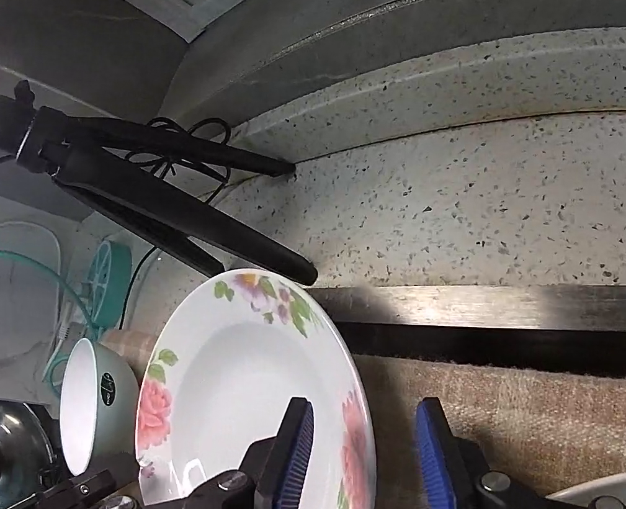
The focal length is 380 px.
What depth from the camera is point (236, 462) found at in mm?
188

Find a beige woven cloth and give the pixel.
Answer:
[610, 425]

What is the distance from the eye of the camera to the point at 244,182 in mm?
322

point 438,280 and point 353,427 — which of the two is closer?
point 353,427

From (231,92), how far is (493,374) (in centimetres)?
21.7

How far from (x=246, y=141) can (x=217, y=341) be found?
0.138 meters

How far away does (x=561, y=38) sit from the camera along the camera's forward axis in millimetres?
126

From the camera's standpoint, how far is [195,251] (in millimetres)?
258

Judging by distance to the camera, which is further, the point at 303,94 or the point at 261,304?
the point at 303,94

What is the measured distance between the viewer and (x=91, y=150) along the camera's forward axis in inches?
6.25

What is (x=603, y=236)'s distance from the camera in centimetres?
13.6

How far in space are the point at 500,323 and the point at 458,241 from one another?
48mm

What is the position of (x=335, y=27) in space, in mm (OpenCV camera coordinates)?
(7, -116, 170)

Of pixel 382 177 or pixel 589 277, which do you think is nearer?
pixel 589 277

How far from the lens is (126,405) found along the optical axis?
0.784 ft

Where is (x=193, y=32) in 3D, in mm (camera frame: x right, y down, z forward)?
(-116, -209, 304)

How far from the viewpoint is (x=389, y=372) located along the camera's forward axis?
15.0 centimetres
